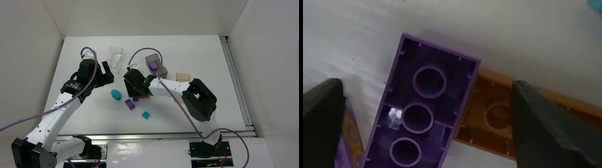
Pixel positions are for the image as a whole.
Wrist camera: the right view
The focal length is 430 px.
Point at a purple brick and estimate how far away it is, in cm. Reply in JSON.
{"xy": [419, 128], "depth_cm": 16.9}
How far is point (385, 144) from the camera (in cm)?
17.6
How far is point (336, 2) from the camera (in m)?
0.18
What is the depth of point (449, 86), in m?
0.17
